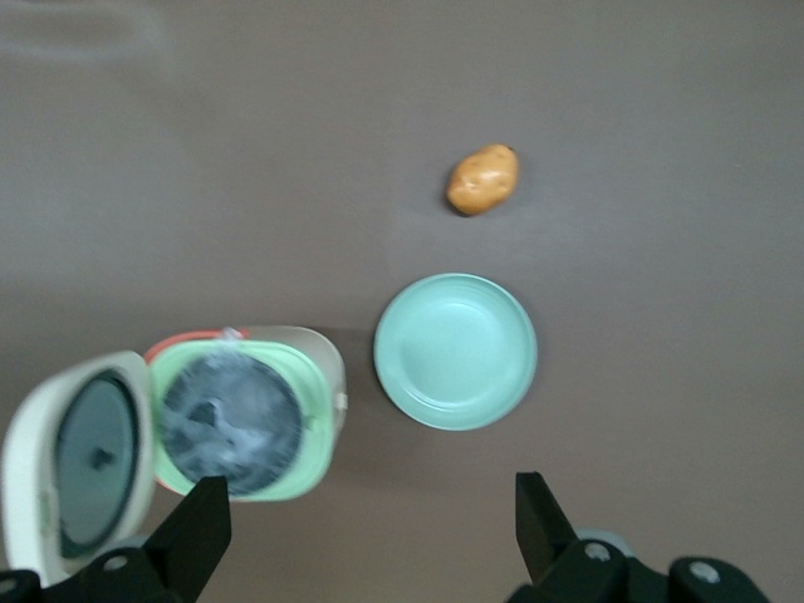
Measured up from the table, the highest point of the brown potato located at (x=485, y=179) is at 50 mm.
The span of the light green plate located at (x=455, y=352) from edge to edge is 200 mm.
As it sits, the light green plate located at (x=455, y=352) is 20 mm tall.
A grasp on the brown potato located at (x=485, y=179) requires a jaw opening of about 90 mm.
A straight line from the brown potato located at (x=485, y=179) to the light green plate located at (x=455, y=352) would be 219 mm long.
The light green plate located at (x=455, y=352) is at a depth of 625 mm.
